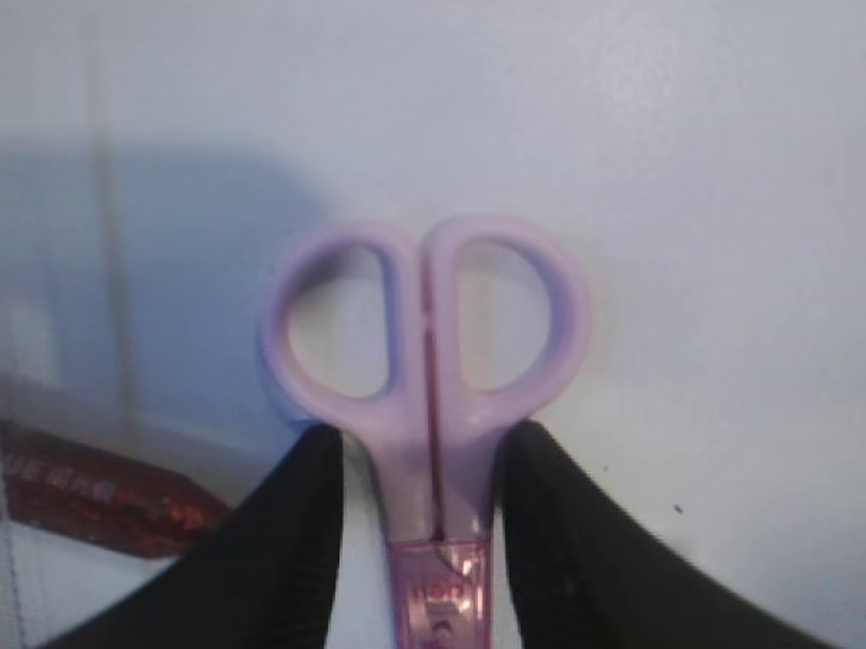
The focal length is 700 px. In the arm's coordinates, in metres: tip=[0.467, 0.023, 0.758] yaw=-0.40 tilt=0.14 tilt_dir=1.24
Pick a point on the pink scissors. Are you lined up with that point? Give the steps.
Pink scissors: pixel (424, 354)
Spot straight below the gripper: (422, 471)
Gap right in the image ≈ 0.000 m
Gap up in the image ≈ 0.023 m
Image right, in the arm's axes = (cos(yaw), sin(yaw)) = (cos(-0.40), sin(-0.40)) = (0.921, -0.389)
Image up, in the arm's axes = (-sin(yaw), cos(yaw)) = (0.389, 0.921)
Move = gap right * image right + gap up * image up = 0.000 * (0.921, -0.389) + 0.023 * (0.389, 0.921) = (0.009, 0.021) m
Goal = tip + move = (0.467, 0.023) + (0.009, 0.021) = (0.476, 0.044) m
Length of the move = sqrt(0.009^2 + 0.021^2) = 0.023 m
Lined up (within 0.02 m)? 0.023 >= 0.02, so no
